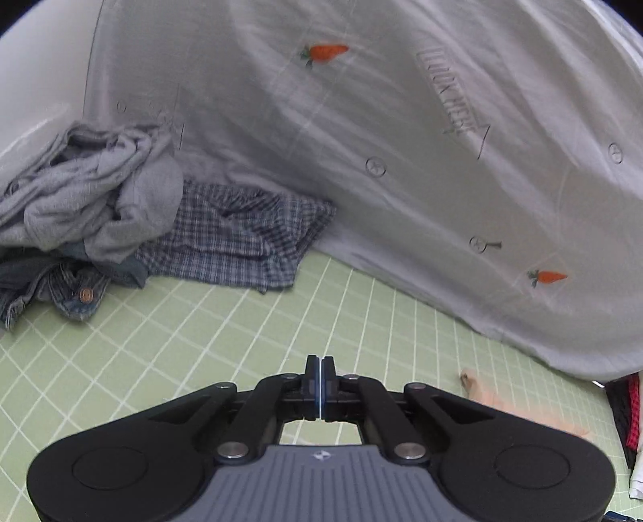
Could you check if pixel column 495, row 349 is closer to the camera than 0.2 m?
No.

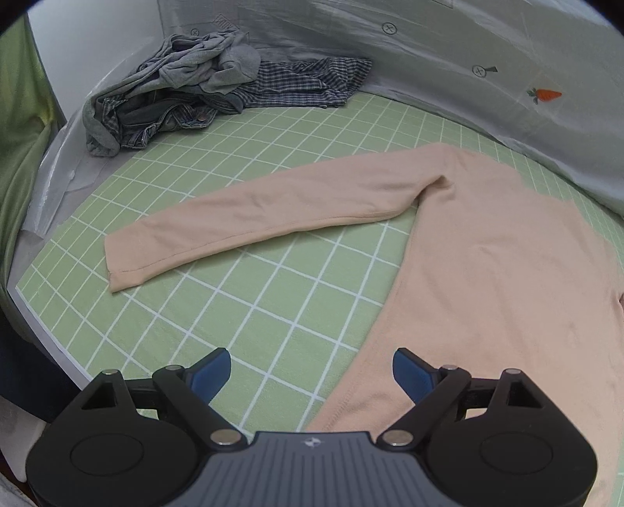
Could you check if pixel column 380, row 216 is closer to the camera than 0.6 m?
Yes.

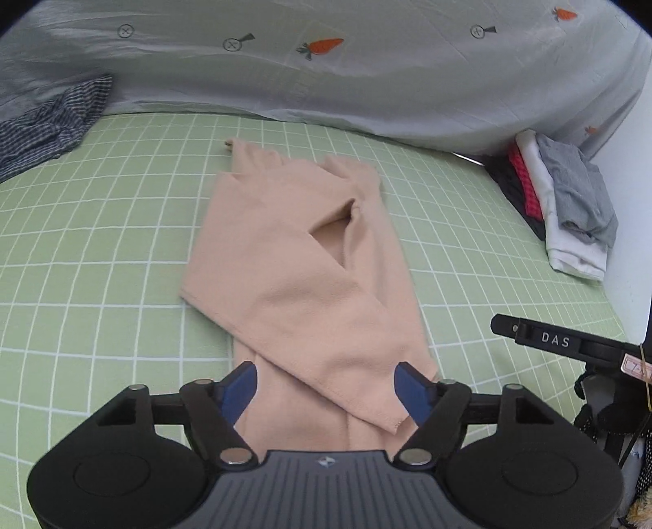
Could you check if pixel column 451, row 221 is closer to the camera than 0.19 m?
No.

